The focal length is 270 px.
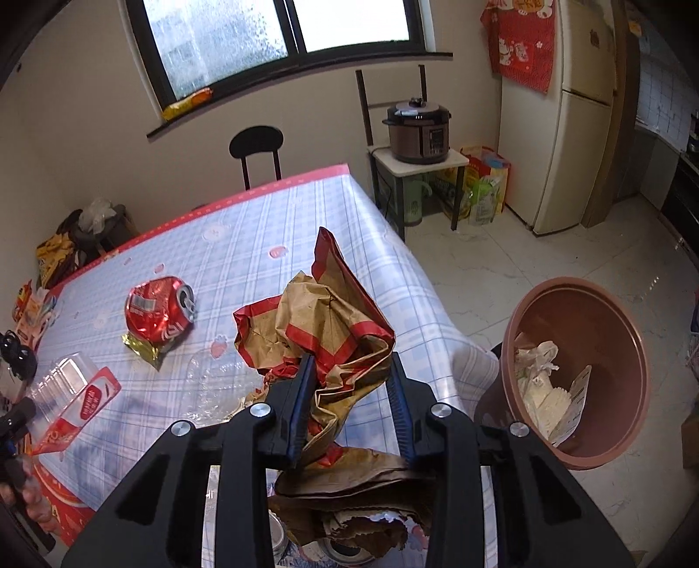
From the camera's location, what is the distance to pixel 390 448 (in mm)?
185

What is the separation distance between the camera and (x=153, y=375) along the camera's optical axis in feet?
0.92

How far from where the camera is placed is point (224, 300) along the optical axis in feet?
1.11

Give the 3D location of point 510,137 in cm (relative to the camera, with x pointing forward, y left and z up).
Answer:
(111.8, -91.0, 85.6)

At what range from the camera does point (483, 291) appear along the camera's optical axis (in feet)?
3.65

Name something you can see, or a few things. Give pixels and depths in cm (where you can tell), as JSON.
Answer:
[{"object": "worktop", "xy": [261, 244], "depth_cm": 39.8}, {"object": "window", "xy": [284, 39]}]

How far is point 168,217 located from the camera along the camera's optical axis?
122.1 centimetres

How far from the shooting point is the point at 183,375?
0.904 feet

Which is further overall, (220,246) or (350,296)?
(220,246)

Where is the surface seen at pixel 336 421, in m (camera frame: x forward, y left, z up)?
(0.096, 0.005, -0.051)

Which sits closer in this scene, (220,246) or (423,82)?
(220,246)

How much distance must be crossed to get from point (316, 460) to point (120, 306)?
535mm

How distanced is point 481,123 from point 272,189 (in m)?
1.47

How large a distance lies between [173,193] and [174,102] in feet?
1.64

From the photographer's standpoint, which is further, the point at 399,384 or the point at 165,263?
the point at 165,263

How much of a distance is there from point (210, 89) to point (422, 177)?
1.17 metres

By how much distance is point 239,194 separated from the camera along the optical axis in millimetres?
533

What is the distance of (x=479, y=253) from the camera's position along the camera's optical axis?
4.116 ft
